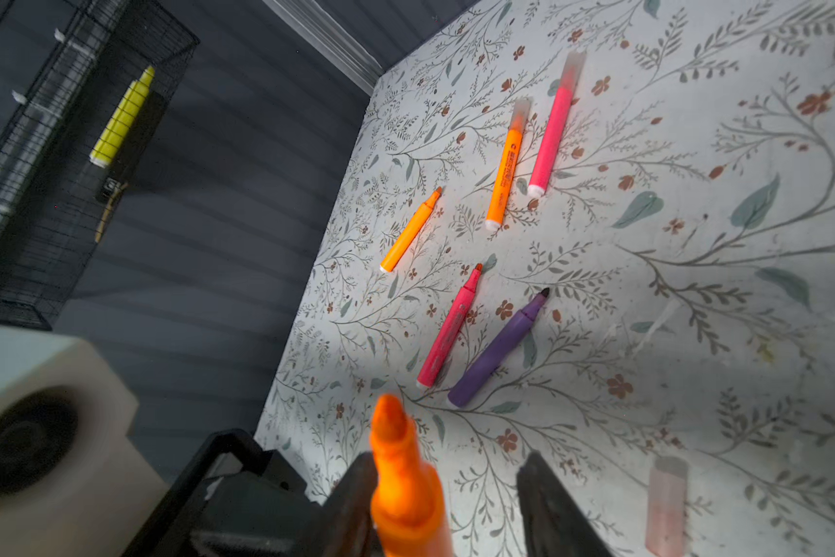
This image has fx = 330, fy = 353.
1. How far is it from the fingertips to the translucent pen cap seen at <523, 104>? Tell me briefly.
The gap is 33.2cm.
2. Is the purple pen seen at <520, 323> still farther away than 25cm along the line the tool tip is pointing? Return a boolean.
False
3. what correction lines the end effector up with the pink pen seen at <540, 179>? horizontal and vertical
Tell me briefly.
Just 8.1cm right and 3.7cm up.
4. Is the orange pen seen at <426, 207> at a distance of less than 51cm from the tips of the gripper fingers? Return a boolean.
True
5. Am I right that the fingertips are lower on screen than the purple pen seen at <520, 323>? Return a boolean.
True.
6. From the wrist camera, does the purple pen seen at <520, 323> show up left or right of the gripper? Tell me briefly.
right
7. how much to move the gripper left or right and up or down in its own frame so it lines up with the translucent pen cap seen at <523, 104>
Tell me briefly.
Move the gripper 7.9cm right and 9.2cm up.
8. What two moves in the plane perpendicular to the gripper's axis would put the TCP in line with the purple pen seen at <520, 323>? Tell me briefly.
It's 5.7cm right and 5.1cm down.
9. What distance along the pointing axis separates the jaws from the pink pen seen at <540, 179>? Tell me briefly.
Roughly 22.9cm.
